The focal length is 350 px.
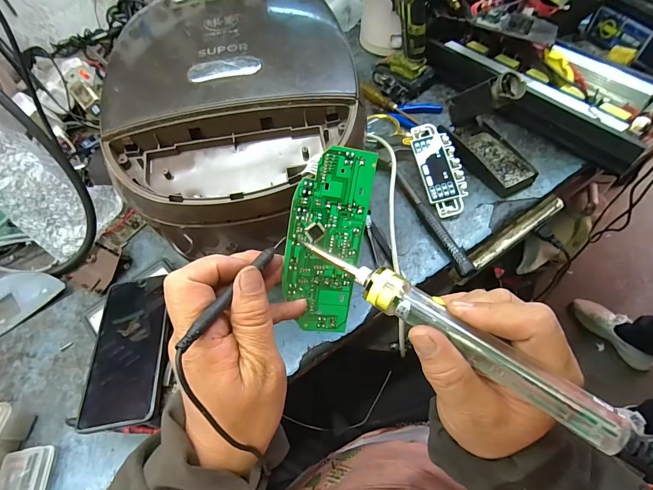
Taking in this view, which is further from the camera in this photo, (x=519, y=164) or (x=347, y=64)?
(x=519, y=164)

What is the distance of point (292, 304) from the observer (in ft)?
0.926

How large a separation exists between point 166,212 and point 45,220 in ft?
1.096

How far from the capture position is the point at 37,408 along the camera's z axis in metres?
0.402

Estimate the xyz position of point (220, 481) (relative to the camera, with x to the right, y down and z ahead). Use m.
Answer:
(-0.063, 0.140, 0.206)

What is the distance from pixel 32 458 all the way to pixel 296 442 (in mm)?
293

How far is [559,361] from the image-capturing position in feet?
0.617

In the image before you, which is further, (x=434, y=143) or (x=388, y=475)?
(x=434, y=143)

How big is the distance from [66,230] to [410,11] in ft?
2.104

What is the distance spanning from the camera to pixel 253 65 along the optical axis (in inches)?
12.27

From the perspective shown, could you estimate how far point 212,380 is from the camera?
0.634 ft

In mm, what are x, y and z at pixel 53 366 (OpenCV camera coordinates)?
(-337, 150, 431)

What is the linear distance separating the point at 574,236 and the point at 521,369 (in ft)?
4.203

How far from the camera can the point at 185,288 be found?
19.7 centimetres

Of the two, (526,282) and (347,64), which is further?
(526,282)

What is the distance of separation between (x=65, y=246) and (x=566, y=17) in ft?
3.206

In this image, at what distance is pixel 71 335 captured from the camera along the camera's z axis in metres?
0.450

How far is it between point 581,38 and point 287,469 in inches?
39.58

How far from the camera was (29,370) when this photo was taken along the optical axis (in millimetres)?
430

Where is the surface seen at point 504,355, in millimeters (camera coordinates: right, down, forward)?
(99, 62, 195)

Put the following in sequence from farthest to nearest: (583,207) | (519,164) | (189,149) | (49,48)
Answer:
(583,207) > (49,48) > (519,164) > (189,149)

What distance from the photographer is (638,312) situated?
50.98 inches

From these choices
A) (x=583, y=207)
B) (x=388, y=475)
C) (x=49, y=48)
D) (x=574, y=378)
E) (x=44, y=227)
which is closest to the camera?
(x=574, y=378)
